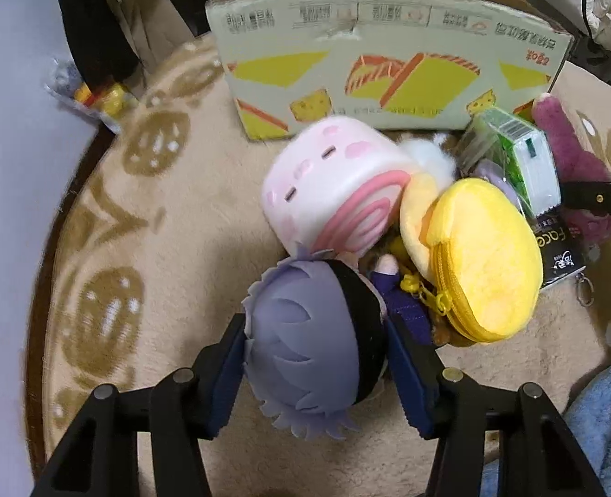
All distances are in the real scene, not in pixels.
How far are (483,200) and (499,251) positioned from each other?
0.081 ft

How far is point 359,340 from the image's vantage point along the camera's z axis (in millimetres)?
93

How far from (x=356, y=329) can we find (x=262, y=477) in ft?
0.389

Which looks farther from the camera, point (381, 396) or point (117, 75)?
point (117, 75)

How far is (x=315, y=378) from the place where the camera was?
3.60 inches

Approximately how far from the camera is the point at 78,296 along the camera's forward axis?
19.5 centimetres

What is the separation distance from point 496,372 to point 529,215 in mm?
99

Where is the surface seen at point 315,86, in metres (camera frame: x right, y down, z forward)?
(0.006, -0.104, 0.163)

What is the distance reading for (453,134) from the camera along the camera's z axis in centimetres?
20.0

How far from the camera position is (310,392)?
92 millimetres

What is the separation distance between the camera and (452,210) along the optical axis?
0.357 ft

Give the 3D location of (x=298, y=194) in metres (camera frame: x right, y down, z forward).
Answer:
(-0.003, -0.024, 0.126)

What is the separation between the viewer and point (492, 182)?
5.63 inches

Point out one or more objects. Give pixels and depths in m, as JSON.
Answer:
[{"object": "open cardboard box", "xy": [386, 68], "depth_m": 0.147}, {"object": "purple-haired plush doll", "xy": [307, 342], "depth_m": 0.092}, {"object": "beige rug", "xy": [150, 221], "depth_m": 0.211}, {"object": "pink swirl-roll plush", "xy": [331, 189], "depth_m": 0.117}, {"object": "black packet", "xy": [558, 254], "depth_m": 0.128}, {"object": "yellow round zip pouch", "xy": [479, 259], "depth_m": 0.103}]

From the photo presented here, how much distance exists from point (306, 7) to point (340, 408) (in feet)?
0.614

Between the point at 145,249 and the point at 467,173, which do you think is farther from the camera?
the point at 145,249

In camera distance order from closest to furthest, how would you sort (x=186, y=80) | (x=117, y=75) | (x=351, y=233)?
(x=351, y=233) < (x=186, y=80) < (x=117, y=75)

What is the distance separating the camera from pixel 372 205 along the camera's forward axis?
0.124 meters
